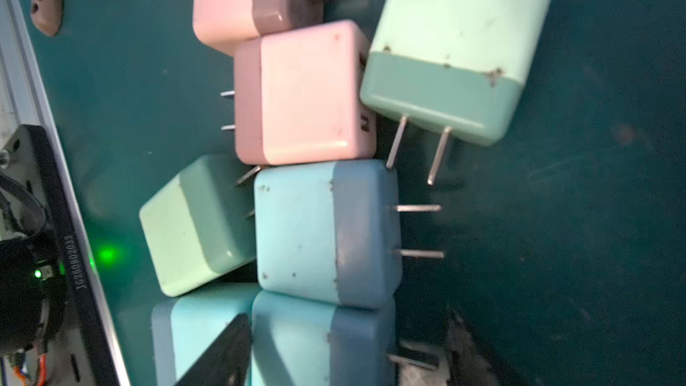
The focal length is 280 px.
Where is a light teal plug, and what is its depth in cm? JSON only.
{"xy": [455, 42], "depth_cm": 7.3}
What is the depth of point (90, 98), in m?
0.175
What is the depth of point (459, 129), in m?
0.075
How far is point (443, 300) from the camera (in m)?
0.098
